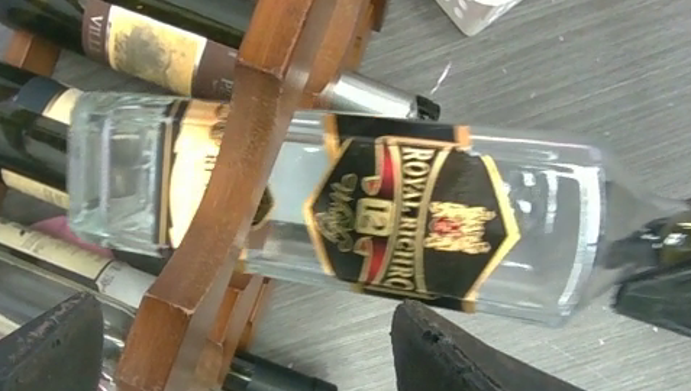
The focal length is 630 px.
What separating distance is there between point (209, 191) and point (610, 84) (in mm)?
342

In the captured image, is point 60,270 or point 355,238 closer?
point 355,238

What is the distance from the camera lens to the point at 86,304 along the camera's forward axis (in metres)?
0.13

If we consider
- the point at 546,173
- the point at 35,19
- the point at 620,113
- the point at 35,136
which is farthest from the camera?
the point at 620,113

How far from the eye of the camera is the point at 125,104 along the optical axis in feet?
0.77

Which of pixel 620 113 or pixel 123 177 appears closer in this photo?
pixel 123 177

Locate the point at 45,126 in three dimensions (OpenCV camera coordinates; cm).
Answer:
(-17.5, -4.1, 34.7)

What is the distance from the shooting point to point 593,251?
0.704ft

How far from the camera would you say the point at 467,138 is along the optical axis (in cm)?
21.7

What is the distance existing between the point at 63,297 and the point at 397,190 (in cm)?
18.5

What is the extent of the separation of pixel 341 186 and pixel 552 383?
0.434 ft

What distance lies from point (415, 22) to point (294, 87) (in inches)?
10.85

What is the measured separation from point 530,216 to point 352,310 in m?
0.23

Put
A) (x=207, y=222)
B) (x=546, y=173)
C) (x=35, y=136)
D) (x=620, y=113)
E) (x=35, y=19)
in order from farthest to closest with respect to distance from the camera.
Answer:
1. (x=620, y=113)
2. (x=35, y=19)
3. (x=35, y=136)
4. (x=546, y=173)
5. (x=207, y=222)

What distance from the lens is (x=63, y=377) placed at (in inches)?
4.30

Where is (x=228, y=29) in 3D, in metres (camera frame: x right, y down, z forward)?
(-0.070, -0.098, 0.370)

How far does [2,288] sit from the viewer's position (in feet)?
0.94

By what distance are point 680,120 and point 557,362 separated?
0.18 meters

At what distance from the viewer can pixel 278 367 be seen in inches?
15.26

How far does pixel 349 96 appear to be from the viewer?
0.40 m

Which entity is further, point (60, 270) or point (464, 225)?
point (60, 270)

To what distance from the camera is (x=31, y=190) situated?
362 mm

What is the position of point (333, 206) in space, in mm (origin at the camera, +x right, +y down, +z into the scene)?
(-5, 4, 220)
